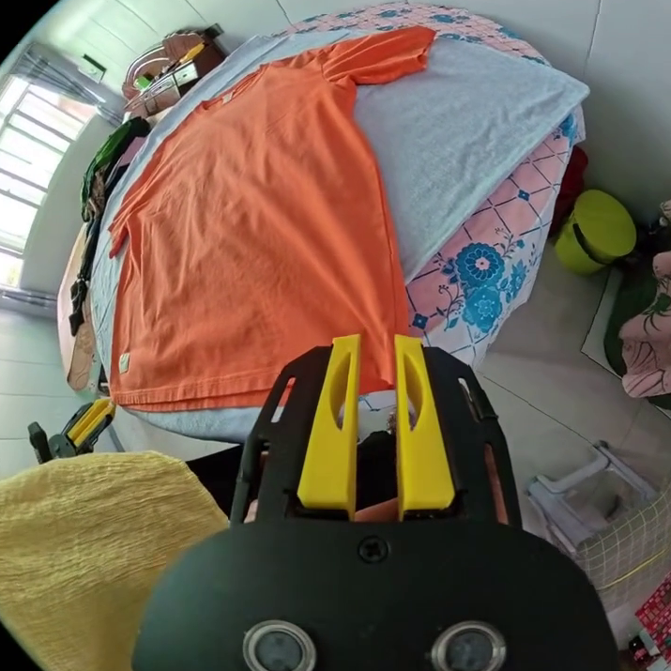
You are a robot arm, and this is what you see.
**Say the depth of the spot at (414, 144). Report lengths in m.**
Maybe 0.276 m.

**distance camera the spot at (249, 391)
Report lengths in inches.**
About 12.1 in.

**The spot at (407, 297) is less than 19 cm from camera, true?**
No

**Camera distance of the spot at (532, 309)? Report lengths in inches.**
Depth: 34.9 in.

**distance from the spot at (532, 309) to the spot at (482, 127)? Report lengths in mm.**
The distance is about 923 mm.

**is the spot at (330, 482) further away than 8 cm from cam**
No

